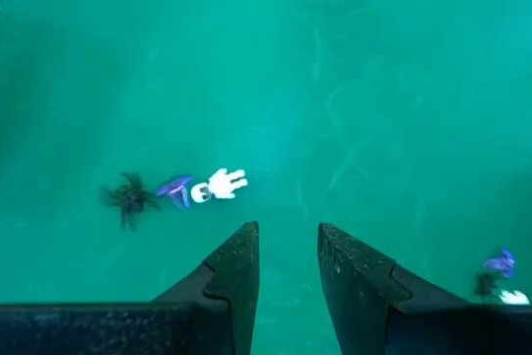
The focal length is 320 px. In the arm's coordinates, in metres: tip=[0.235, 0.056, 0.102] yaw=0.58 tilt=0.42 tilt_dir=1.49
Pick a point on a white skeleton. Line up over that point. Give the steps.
White skeleton: at (226, 181)
Where the gripper would land: (234, 205)
Error right in the image ≈ -0.008 m
Error up in the image ≈ 0.016 m
Image right, in the arm's axes = (cos(yaw), sin(yaw)) = (cos(0.58), sin(0.58)) = (0.836, 0.548)
Image up, in the arm's axes = (-sin(yaw), cos(yaw)) = (-0.548, 0.836)
Move = error right × image right + error up × image up = -0.008 × (0.836, 0.548) + 0.016 × (-0.548, 0.836) = (-0.015, 0.009) m
New position = tip + move = (0.235, 0.056) + (-0.015, 0.009) = (0.220, 0.065) m
Distance to move = √((-0.015)² + 0.009²) = 0.017 m
Lined up to begin with (within 0.02 m)? 0.017 < 0.02, so yes
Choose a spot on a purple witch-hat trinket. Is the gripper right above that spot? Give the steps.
Purple witch-hat trinket: at (173, 188)
Where the gripper would land: (234, 205)
Error right in the image ≈ -0.040 m
Error up in the image ≈ 0.012 m
Image right, in the arm's axes = (cos(yaw), sin(yaw)) = (cos(0.58), sin(0.58)) = (0.836, 0.548)
Image up, in the arm's axes = (-sin(yaw), cos(yaw)) = (-0.548, 0.836)
Move = error right × image right + error up × image up = -0.040 × (0.836, 0.548) + 0.012 × (-0.548, 0.836) = (-0.040, -0.012) m
New position = tip + move = (0.235, 0.056) + (-0.040, -0.012) = (0.195, 0.044) m
Distance to move = √((-0.040)² + (-0.012)²) = 0.042 m
Lined up (within 0.02 m)? 0.042 ≥ 0.02, so no
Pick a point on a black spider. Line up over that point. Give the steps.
Black spider: at (130, 196)
Where the gripper would land: (234, 205)
Error right in the image ≈ -0.065 m
Error up in the image ≈ 0.008 m
Image right, in the arm's axes = (cos(yaw), sin(yaw)) = (cos(0.58), sin(0.58)) = (0.836, 0.548)
Image up, in the arm's axes = (-sin(yaw), cos(yaw)) = (-0.548, 0.836)
Move = error right × image right + error up × image up = -0.065 × (0.836, 0.548) + 0.008 × (-0.548, 0.836) = (-0.059, -0.029) m
New position = tip + move = (0.235, 0.056) + (-0.059, -0.029) = (0.176, 0.027) m
Distance to move = √((-0.059)² + (-0.029)²) = 0.066 m
Lined up to begin with (within 0.02 m)? 0.066 ≥ 0.02, so no
